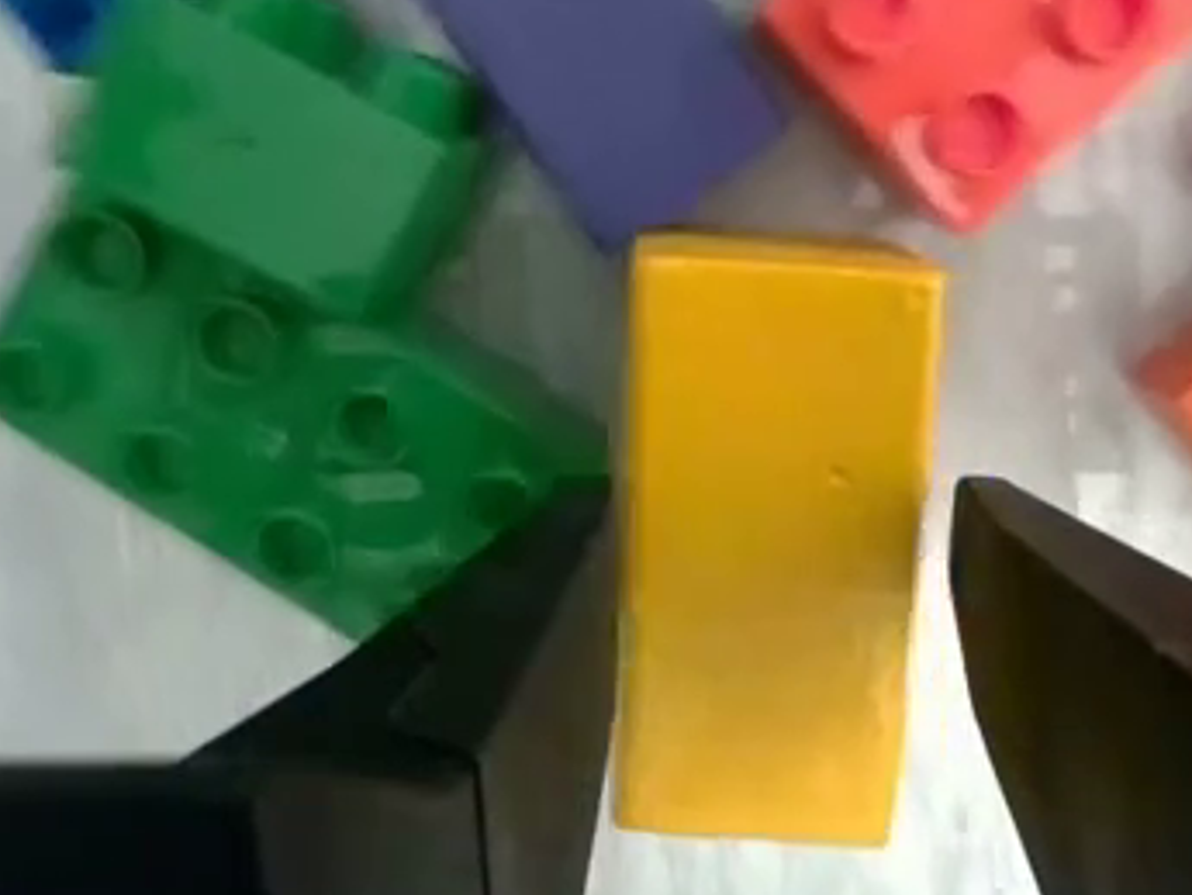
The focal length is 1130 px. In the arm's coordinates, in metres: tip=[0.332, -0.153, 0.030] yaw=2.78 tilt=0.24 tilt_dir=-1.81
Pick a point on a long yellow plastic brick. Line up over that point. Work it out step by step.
Long yellow plastic brick: at (768, 530)
Spot straight below the gripper: (770, 542)
Error right in the picture ≈ 0.000 m
Error up in the picture ≈ 0.001 m
Picture right, in the arm's axes = (cos(yaw), sin(yaw)) = (cos(2.78), sin(2.78)) = (-0.935, 0.354)
Picture up, in the arm's axes = (-sin(yaw), cos(yaw)) = (-0.354, -0.935)
Move = error right · picture right + error up · picture up = 0.000 · (-0.935, 0.354) + 0.001 · (-0.354, -0.935) = (0.000, -0.001) m
New position = tip + move = (0.332, -0.153) + (0.000, -0.001) = (0.332, -0.154) m
Length of the move = √(0.000² + (-0.001)²) = 0.001 m
Lined up before moving (within 0.02 m)? 0.001 < 0.02, so yes
